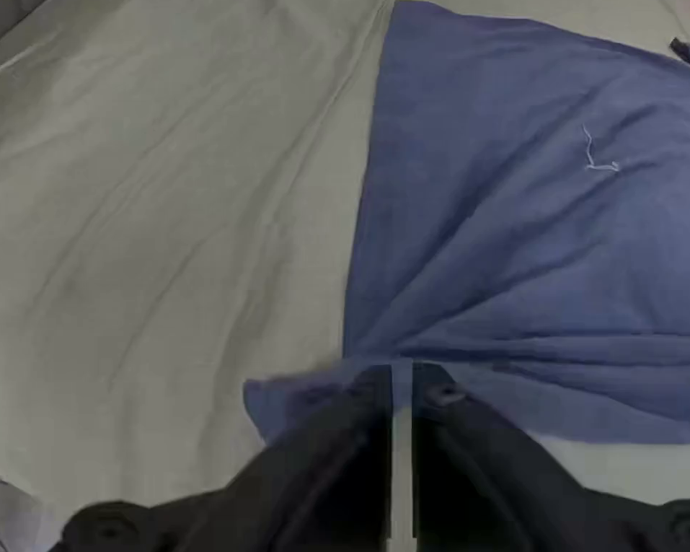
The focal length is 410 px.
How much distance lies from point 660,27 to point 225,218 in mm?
725

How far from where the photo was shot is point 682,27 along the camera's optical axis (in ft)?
1.546

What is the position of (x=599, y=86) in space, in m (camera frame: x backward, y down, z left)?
(-0.324, -0.183, -0.254)

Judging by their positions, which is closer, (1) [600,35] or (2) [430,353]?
(2) [430,353]

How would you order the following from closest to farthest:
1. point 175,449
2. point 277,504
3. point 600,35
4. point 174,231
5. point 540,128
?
point 277,504 → point 175,449 → point 174,231 → point 540,128 → point 600,35

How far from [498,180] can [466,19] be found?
0.250 meters

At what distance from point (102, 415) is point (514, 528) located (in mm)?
199

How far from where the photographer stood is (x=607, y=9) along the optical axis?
0.457 m

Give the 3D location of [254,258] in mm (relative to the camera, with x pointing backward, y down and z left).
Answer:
(-231, -9, 52)

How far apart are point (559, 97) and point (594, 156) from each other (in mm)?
82

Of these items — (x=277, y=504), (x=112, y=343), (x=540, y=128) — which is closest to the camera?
(x=277, y=504)

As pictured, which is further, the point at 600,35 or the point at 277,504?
the point at 600,35

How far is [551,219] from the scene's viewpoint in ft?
0.797

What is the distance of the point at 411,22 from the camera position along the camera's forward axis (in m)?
0.371

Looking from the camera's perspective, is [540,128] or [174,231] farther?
[540,128]

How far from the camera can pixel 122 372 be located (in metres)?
0.196

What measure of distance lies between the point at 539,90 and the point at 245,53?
10.99 inches

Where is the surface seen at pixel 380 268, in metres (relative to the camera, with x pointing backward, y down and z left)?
(-0.231, -0.004, -0.020)

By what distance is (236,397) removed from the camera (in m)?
0.192

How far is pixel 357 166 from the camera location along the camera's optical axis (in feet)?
0.881

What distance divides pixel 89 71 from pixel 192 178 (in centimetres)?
21.7

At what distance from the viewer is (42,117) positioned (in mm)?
295

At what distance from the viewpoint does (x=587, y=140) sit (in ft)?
0.927
